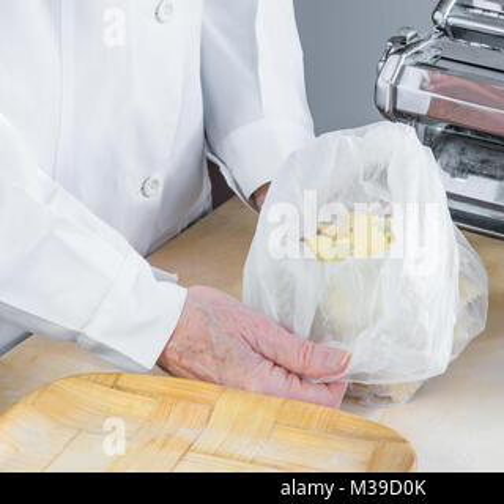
Determine the physical width of the crumpled plastic bag at pixel (369, 259). Reply in plain English. Answer: Probably around 0.24 meters.
Where along the depth axis is the crumpled plastic bag at pixel (369, 259), counting from the camera? Reply in plain English. Answer: 1.35 meters.
